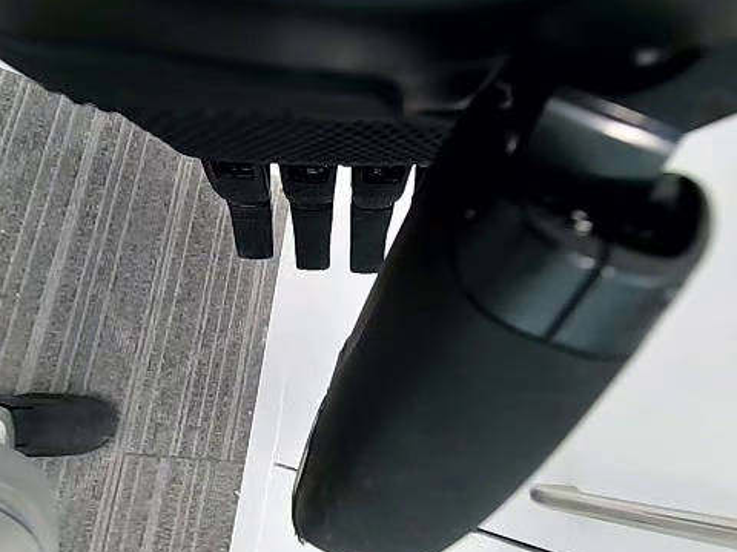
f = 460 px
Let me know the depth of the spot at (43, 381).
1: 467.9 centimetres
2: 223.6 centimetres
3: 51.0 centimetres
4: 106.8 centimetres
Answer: 3
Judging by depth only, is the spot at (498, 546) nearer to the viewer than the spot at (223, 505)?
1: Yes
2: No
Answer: 1
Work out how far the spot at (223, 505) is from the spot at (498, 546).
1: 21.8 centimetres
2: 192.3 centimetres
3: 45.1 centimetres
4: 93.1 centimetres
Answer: 3
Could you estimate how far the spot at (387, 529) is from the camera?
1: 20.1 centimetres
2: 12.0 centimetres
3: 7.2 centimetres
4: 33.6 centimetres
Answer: 3
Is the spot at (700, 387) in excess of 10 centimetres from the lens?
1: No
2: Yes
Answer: 2
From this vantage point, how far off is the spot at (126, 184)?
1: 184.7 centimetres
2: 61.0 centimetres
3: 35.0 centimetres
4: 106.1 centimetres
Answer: 2
